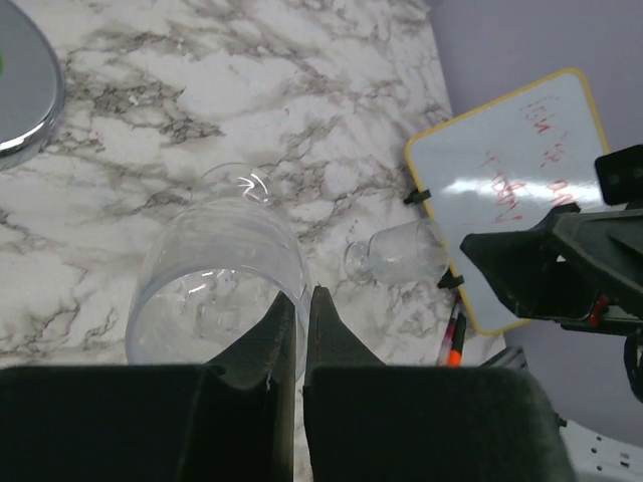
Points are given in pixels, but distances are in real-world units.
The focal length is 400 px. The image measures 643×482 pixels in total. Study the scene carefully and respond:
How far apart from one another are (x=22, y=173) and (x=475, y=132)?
560 millimetres

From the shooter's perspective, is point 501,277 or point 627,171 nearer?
point 501,277

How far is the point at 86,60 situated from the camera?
330mm

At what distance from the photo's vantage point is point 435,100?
766 mm

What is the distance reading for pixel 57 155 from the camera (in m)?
0.30

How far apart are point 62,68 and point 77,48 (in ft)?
0.08

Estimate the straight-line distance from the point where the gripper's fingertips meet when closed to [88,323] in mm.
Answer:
229

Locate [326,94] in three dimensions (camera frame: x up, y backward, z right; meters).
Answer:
(0.207, -0.539, 0.002)

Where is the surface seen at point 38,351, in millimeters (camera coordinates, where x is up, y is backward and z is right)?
(-74, -271, -199)

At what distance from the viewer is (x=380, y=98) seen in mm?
632

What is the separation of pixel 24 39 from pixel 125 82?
2.99 inches

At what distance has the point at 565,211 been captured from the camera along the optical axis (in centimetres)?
30.8

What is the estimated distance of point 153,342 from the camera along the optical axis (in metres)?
0.14

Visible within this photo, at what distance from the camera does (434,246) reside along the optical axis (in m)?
0.44

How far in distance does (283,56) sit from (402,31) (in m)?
0.34

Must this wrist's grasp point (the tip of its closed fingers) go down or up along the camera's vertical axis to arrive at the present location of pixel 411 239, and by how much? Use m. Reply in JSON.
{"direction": "up", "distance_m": 0.026}

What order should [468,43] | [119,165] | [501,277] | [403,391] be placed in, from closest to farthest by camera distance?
[403,391] → [501,277] → [119,165] → [468,43]

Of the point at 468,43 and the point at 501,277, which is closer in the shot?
the point at 501,277

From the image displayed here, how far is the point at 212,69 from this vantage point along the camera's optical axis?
41.7 centimetres

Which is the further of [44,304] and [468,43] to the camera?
[468,43]

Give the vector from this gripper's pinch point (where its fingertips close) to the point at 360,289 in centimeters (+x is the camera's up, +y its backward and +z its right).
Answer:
(-3.8, -36.3, 5.3)

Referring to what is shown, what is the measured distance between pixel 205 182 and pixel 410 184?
0.36 metres

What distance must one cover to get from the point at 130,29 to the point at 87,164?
143 mm

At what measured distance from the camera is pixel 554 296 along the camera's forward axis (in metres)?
0.27

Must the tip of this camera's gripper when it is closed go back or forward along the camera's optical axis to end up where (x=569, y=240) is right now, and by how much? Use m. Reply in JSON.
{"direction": "forward", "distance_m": 0.048}

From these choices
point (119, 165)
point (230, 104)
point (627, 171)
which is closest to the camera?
point (627, 171)

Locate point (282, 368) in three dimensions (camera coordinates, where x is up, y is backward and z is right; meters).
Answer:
(-0.025, -0.082, -0.009)
